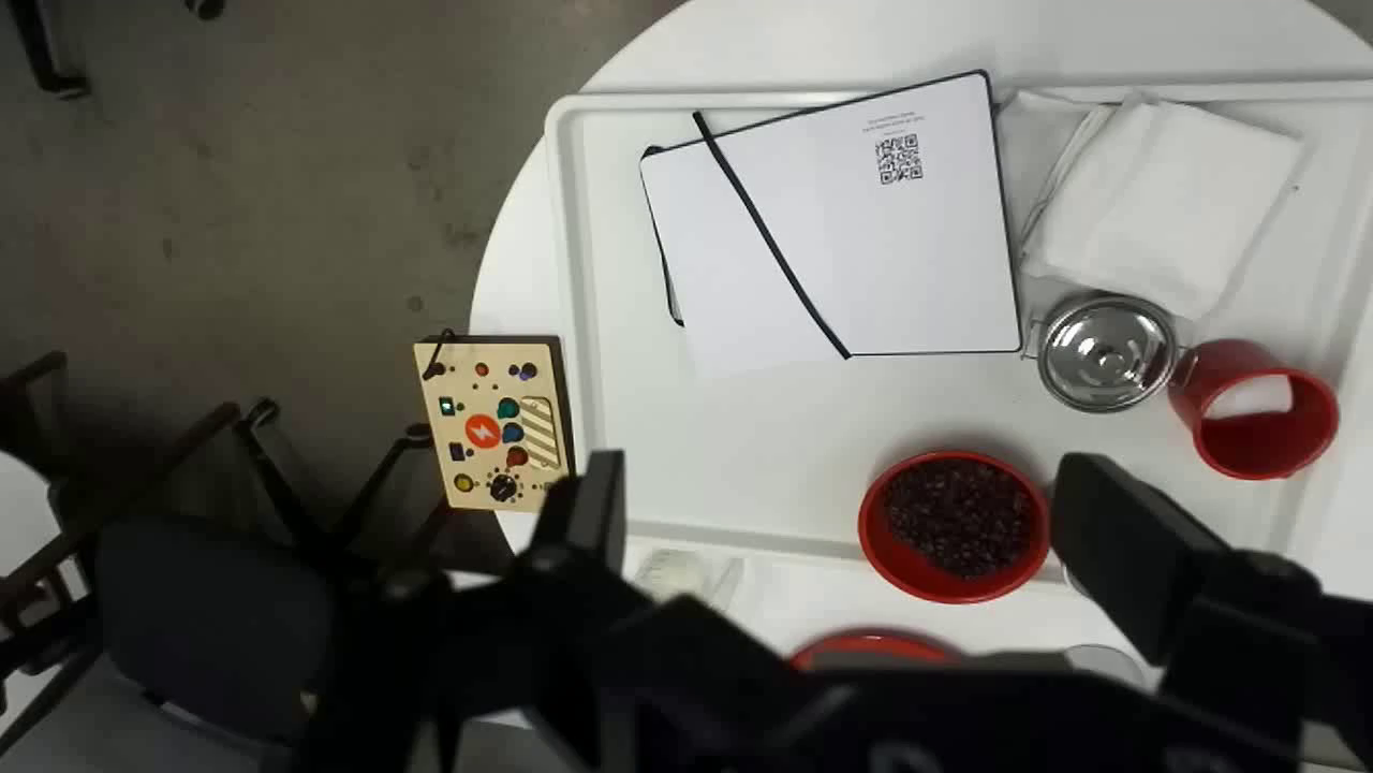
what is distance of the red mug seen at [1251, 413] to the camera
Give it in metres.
around 0.65m
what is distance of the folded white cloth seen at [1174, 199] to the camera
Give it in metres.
around 0.60m
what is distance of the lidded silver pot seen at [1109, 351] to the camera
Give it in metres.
around 0.65m
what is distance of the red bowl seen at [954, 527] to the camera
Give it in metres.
around 0.75m
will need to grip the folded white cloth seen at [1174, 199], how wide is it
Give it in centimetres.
around 15cm
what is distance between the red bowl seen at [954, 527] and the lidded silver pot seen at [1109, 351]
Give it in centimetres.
around 21cm
